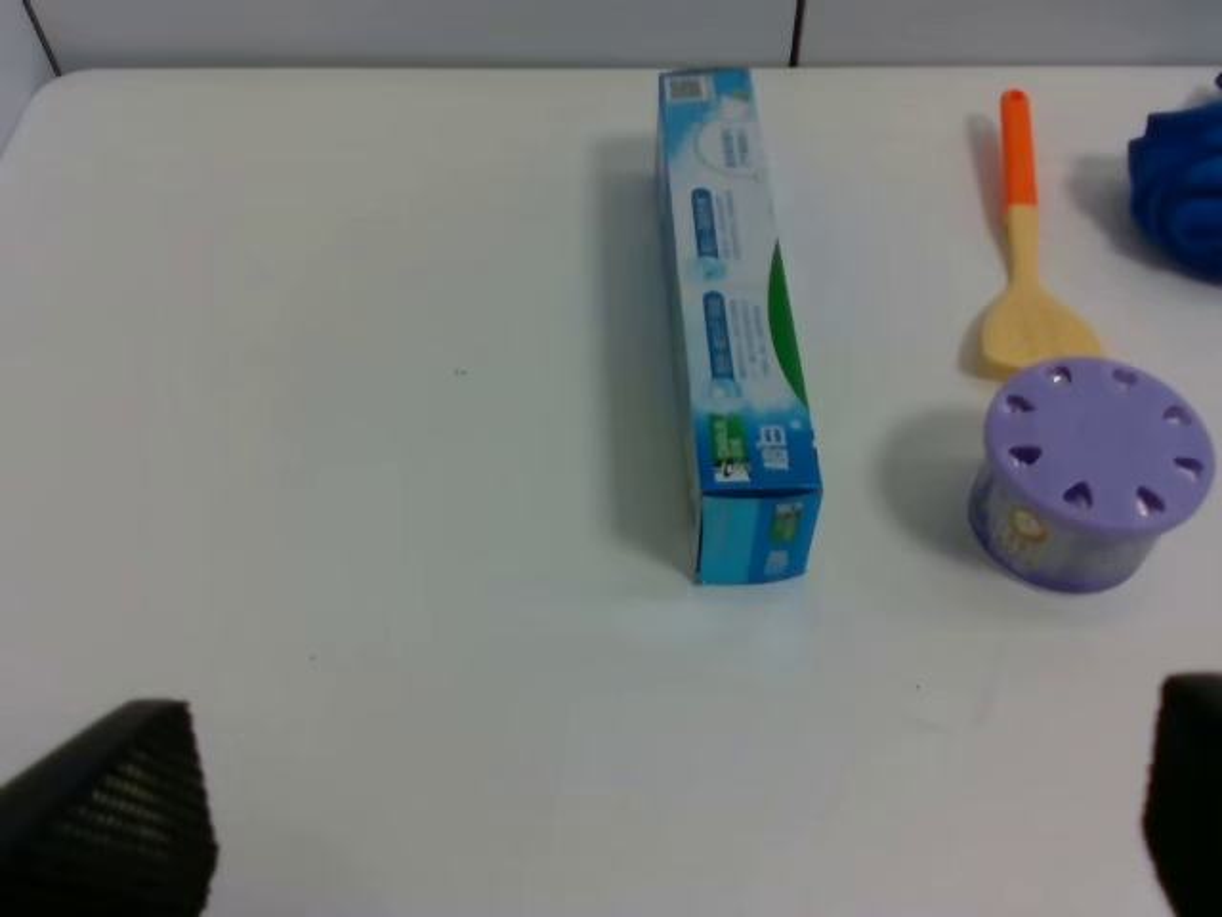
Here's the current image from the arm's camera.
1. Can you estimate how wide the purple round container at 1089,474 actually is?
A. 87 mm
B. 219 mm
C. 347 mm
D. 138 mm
A. 87 mm
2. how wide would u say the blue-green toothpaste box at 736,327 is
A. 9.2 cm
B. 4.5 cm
B. 4.5 cm
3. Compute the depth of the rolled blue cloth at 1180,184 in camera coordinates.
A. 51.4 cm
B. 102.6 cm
A. 51.4 cm
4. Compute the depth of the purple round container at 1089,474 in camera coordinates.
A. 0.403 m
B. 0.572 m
A. 0.403 m
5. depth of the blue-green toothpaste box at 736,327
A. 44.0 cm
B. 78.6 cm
A. 44.0 cm
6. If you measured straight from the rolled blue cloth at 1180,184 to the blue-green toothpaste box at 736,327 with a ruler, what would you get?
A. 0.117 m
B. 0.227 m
B. 0.227 m
